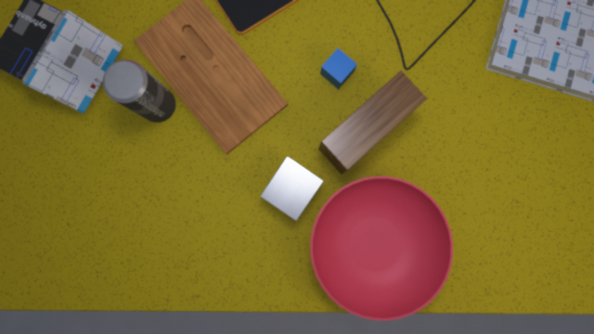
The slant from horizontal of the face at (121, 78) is 0 degrees.
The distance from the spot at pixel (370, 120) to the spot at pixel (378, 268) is 214 mm.
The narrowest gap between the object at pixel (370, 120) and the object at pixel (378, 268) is 16 mm.
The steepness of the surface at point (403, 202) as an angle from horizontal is 41 degrees.
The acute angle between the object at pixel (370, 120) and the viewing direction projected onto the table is 49 degrees.
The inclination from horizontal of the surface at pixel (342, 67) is 0 degrees.
